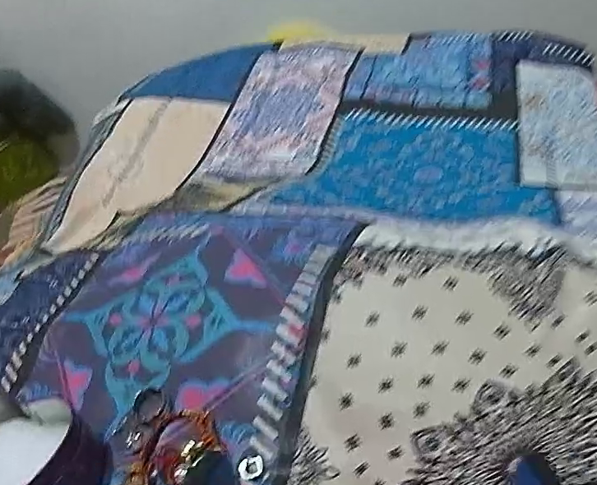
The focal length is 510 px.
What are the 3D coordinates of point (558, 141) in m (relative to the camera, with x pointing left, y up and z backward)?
(-0.295, 0.128, -0.530)

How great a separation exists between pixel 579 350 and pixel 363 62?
60.8cm

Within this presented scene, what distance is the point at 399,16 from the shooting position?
1.32 m

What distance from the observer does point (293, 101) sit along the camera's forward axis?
2.283 ft

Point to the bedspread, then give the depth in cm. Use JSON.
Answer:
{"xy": [549, 367], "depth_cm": 20.1}

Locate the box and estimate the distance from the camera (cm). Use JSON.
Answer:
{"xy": [15, 465], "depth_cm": 20.9}

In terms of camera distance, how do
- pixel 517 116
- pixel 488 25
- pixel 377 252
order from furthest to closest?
pixel 488 25 > pixel 517 116 > pixel 377 252

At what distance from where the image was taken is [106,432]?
254 millimetres

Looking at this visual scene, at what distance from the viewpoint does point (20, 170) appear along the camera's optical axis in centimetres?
164.3

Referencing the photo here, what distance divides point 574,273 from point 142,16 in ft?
5.19

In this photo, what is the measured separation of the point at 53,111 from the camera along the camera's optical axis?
5.397 feet

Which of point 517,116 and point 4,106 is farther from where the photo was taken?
point 4,106

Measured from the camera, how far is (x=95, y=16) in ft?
4.89

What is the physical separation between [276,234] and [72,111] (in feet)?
5.46

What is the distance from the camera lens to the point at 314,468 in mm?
217

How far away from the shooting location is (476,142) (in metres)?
0.56

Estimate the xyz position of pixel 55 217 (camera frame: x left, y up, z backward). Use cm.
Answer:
(33.5, 4.6, -64.6)

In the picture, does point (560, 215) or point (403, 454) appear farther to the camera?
point (560, 215)

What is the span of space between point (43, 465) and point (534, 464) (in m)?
0.21
